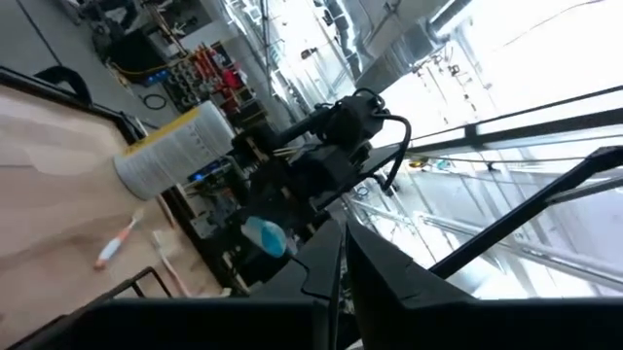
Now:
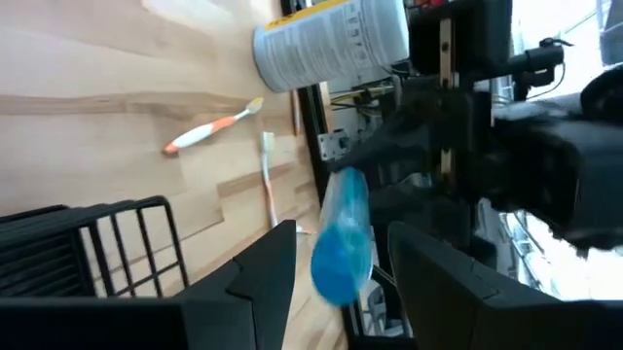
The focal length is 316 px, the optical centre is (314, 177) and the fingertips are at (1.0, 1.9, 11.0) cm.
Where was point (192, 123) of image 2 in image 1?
[103, 241]
